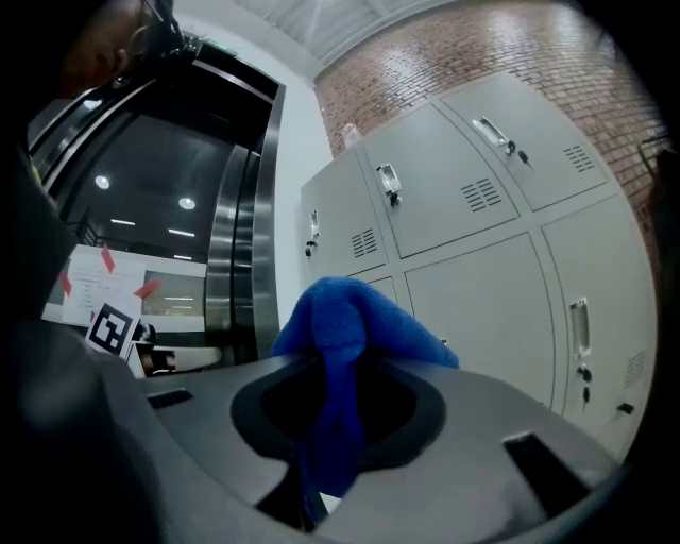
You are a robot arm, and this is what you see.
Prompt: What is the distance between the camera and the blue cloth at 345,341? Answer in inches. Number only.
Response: 3.3

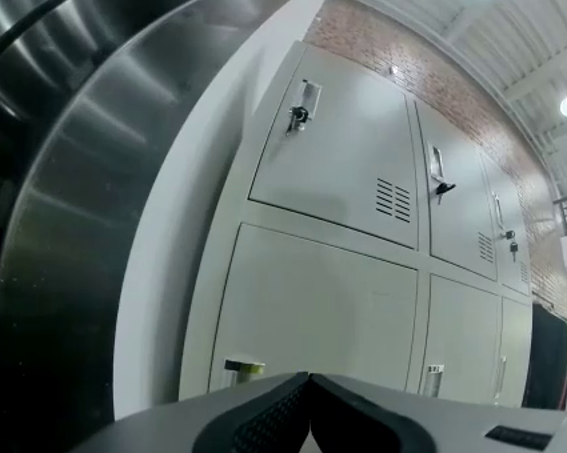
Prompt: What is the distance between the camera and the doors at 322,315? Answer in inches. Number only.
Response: 8.3

